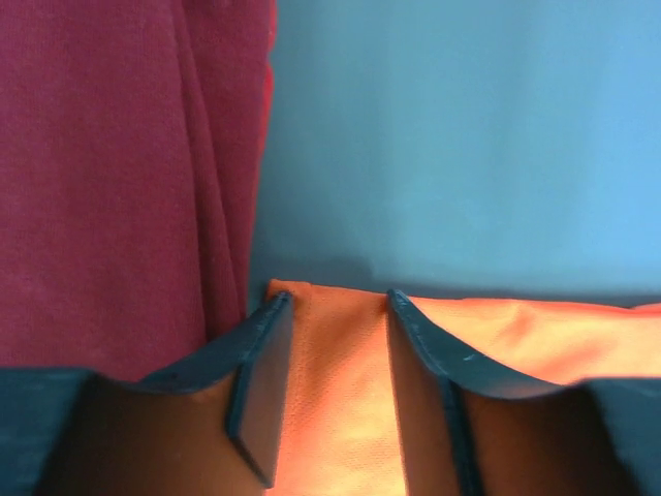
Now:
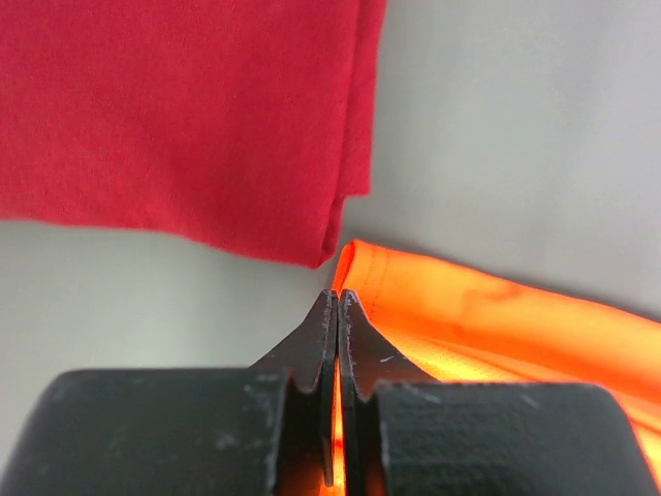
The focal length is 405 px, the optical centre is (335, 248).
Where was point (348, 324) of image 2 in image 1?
on the gripper
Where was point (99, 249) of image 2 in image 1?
out of view
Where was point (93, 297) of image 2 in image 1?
out of view
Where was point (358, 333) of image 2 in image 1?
on the gripper
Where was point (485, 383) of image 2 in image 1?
on the gripper
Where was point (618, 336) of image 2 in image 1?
out of view
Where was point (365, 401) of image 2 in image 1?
on the gripper
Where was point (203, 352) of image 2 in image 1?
out of view
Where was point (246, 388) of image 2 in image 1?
on the gripper
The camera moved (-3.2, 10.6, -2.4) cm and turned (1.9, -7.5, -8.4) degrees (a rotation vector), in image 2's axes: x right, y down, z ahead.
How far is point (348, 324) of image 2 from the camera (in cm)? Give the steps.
Same point in image 1: it moves with the camera, so can't triangulate
Depth by eye ≈ 10.7 cm
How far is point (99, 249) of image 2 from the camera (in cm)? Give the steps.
Same point in image 1: out of view, so can't triangulate
Depth by eye ≈ 18.8 cm
